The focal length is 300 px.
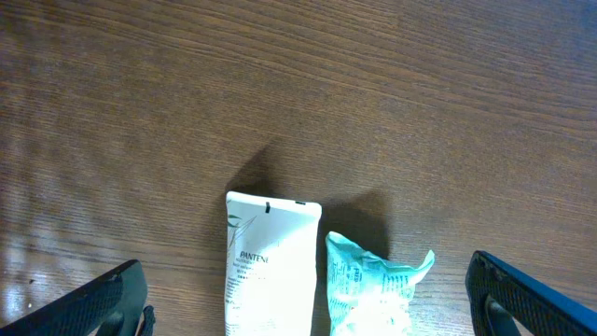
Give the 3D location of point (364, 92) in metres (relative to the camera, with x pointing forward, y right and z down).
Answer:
(0.232, 0.050, -0.058)

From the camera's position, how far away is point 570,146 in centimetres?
25.7

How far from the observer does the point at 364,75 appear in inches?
9.08

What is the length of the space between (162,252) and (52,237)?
0.258 feet

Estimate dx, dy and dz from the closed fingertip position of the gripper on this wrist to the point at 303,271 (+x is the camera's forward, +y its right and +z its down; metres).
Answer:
(0.110, 0.004, 0.036)

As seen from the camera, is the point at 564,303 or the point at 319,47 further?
the point at 319,47

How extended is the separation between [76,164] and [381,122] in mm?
228

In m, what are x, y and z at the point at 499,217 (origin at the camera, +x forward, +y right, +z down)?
(0.258, 0.172, 0.042)

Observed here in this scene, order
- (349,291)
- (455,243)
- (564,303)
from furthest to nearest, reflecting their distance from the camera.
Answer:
(455,243)
(349,291)
(564,303)

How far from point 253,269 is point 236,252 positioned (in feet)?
0.055

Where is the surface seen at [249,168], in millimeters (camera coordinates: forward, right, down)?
(230, -38, 0)

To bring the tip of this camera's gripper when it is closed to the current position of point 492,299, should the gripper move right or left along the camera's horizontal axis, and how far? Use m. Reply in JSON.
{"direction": "right", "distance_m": 0.050}

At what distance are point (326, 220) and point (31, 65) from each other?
236mm

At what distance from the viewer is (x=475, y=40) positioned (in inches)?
9.33

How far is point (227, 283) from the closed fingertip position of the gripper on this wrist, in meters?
0.130

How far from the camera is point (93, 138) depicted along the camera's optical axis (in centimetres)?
21.5

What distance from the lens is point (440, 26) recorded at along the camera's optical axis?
23.3cm

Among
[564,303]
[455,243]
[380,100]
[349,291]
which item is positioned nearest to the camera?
[564,303]

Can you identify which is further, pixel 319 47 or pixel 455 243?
pixel 455 243

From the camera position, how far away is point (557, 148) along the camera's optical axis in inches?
10.09

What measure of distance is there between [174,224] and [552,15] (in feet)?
1.119

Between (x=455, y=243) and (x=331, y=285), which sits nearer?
(x=331, y=285)

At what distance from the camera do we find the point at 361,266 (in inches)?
8.16

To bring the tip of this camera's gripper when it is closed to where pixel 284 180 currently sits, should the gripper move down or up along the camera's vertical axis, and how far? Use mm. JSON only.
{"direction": "up", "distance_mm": 25}

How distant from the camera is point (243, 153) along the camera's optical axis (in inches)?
8.97

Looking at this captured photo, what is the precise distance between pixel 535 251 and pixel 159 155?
327 mm

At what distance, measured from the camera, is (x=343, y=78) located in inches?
9.03
